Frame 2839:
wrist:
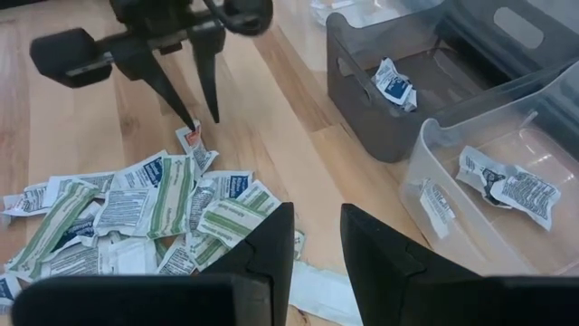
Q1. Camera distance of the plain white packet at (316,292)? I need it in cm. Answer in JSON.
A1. {"answer_cm": 22}

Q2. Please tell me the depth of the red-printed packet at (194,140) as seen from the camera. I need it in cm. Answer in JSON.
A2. {"answer_cm": 29}

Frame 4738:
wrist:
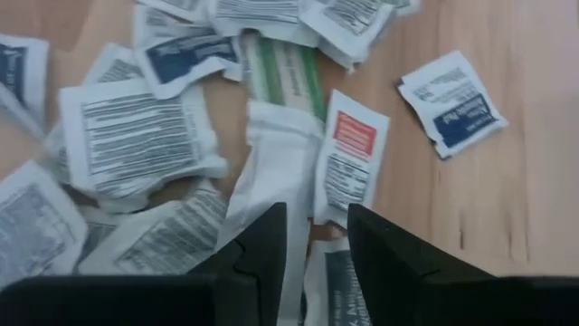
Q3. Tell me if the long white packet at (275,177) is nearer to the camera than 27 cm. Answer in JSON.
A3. {"answer": true}

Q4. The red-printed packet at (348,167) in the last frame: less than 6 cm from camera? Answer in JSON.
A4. {"answer": false}

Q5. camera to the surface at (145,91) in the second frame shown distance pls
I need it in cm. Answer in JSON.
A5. {"answer_cm": 11}

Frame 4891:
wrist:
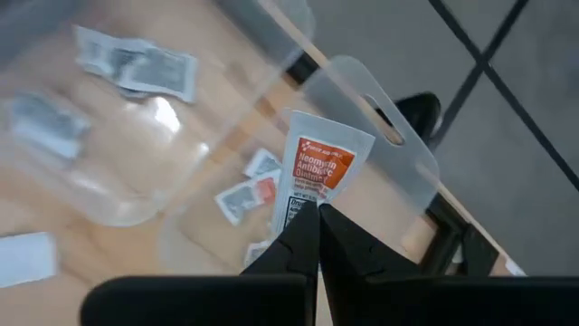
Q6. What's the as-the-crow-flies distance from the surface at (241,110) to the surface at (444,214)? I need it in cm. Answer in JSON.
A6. {"answer_cm": 26}

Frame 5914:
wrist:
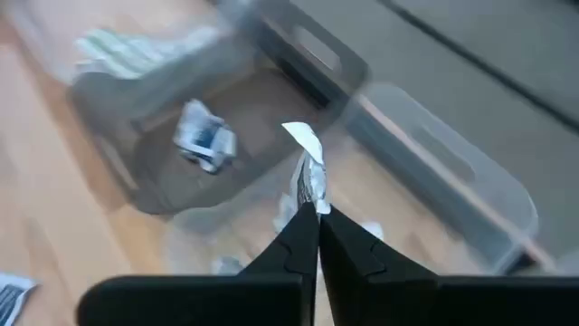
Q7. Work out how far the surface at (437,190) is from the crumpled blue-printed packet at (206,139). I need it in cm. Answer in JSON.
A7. {"answer_cm": 20}

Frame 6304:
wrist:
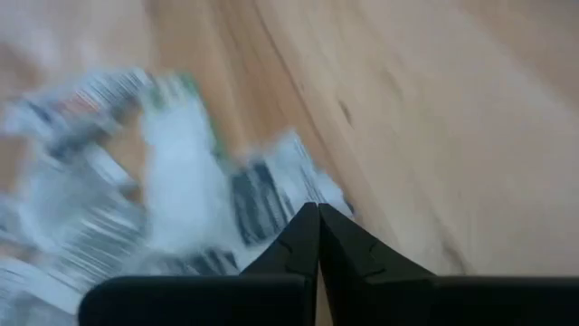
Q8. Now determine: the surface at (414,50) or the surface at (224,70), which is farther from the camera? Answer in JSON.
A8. {"answer": "surface at (224,70)"}

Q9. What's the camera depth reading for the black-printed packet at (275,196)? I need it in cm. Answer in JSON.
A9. {"answer_cm": 12}

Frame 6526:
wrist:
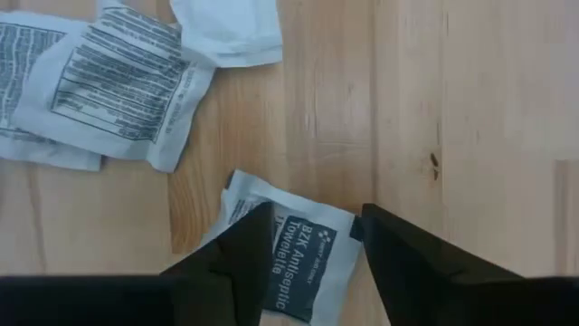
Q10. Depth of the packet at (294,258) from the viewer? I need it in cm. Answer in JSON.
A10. {"answer_cm": 10}

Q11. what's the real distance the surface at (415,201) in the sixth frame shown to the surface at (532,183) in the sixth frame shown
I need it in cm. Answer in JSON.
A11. {"answer_cm": 4}

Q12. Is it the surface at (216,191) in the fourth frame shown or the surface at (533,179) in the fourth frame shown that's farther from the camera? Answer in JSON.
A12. {"answer": "surface at (533,179) in the fourth frame shown"}

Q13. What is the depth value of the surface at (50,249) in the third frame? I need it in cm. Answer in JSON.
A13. {"answer_cm": 21}

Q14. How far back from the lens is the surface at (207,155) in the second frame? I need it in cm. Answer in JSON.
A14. {"answer_cm": 11}

